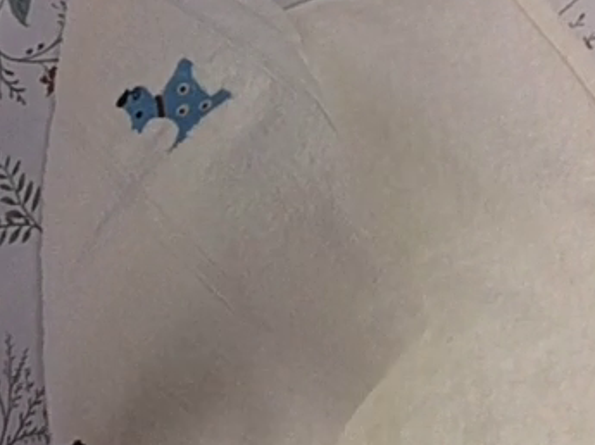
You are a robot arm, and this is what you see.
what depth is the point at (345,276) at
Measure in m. 0.214 metres
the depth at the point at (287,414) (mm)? 204 millimetres
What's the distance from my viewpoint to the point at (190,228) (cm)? 22.6 centimetres
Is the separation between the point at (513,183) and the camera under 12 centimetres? no
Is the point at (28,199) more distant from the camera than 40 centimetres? no
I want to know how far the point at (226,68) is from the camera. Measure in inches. 9.5 inches
